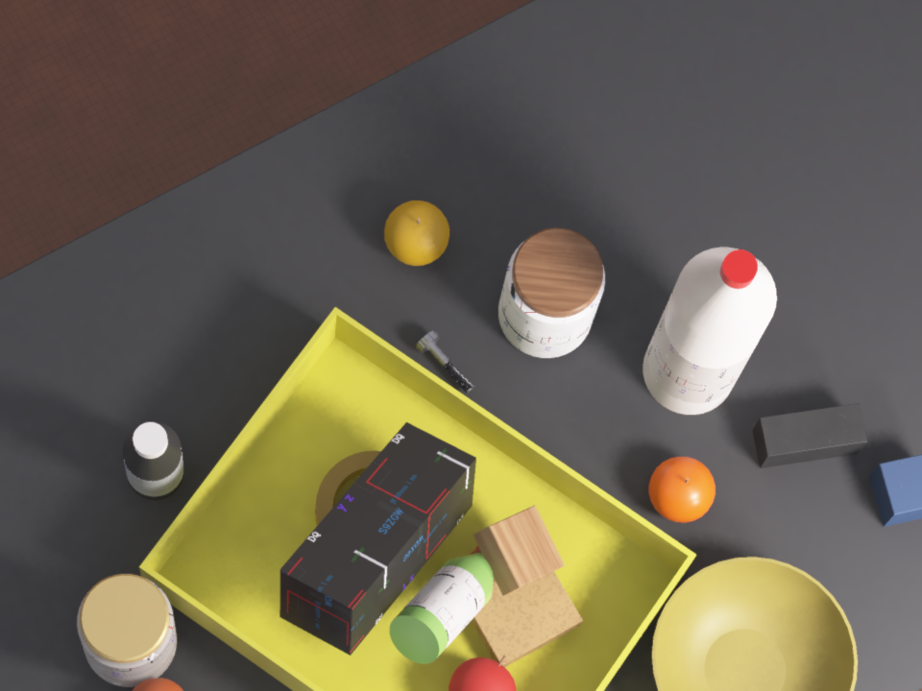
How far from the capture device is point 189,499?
2.644 m

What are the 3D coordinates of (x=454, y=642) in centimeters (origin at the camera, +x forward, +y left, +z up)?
(261.8, 0.6, -27.2)

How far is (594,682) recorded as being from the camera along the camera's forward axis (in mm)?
2615

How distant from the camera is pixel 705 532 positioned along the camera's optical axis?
8.746 feet

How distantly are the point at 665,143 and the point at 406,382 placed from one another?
354 millimetres

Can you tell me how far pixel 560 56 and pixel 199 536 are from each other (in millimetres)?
593

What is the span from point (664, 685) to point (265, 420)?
438mm

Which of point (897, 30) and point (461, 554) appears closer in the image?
point (461, 554)

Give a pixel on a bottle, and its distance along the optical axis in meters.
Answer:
[709, 329], 2.468 meters

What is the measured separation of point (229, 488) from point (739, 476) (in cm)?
47.7

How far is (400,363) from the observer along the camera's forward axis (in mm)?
2631

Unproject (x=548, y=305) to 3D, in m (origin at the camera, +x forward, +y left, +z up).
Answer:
(2.579, -0.079, 0.036)

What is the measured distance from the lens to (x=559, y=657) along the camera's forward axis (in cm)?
262.0

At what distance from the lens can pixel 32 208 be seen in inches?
132.77

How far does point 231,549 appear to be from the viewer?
2.630 metres

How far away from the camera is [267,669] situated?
101.81 inches

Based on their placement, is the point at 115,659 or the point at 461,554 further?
the point at 461,554

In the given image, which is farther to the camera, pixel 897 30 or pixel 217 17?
pixel 217 17

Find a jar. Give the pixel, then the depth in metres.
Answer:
[127,630], 2.486 metres
